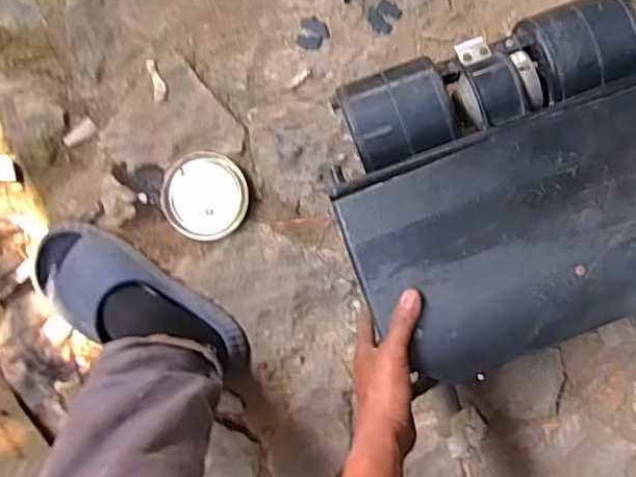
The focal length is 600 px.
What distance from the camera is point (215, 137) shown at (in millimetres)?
776

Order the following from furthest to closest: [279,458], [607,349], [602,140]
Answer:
[279,458] > [607,349] > [602,140]

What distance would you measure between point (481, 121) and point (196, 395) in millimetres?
396

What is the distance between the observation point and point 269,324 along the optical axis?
76.9 cm

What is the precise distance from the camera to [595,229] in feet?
1.75

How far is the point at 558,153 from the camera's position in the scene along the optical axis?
1.770 ft

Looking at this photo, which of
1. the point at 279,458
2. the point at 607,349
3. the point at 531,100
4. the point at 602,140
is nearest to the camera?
the point at 602,140

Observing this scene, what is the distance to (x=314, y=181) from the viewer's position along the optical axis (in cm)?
76.2

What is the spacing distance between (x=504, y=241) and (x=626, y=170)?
13.4cm

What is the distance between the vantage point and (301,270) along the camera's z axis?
2.476ft

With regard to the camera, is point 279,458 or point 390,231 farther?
point 279,458

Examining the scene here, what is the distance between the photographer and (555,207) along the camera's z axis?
1.756 ft

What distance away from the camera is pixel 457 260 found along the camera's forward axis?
21.66 inches

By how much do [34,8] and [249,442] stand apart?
604 millimetres

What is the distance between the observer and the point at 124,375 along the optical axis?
62.6cm

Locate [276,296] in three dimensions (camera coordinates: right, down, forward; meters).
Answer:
(-0.044, 0.068, 0.752)

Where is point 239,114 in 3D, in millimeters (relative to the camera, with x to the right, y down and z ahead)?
(-91, -157, 776)

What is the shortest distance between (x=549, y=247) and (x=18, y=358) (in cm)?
68.0

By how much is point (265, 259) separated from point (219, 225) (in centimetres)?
7.1

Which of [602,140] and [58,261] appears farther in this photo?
[58,261]

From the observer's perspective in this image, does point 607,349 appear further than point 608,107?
Yes

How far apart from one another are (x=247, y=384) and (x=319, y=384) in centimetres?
9.2

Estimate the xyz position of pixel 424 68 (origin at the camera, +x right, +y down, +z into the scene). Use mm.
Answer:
(109, -172, 592)
